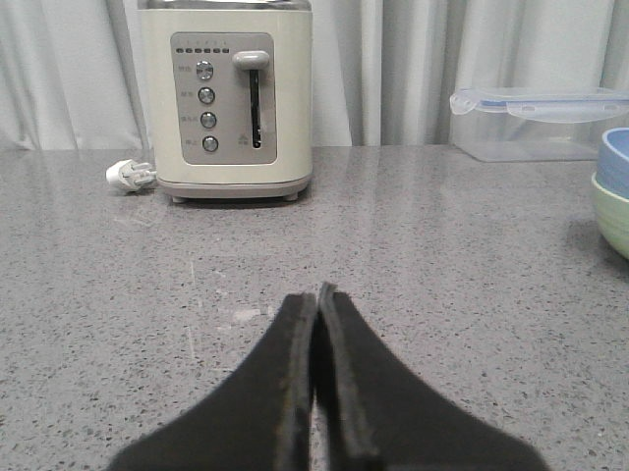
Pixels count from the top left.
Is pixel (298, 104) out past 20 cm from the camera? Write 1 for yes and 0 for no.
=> 1
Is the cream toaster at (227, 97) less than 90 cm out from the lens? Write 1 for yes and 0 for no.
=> 1
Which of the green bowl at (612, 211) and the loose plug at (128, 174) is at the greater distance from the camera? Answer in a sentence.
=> Of the green bowl at (612, 211) and the loose plug at (128, 174), the one with the larger depth is the loose plug.
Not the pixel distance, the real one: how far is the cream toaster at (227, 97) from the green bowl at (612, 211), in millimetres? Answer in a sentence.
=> In the real scene, the cream toaster at (227, 97) and the green bowl at (612, 211) are separated by 299 mm, point to point.
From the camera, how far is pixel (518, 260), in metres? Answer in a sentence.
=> Pixel (518, 260) appears at a camera distance of 0.354 m.
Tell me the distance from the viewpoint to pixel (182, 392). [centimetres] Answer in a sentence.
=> The z-distance from the camera to pixel (182, 392) is 22.7 cm.
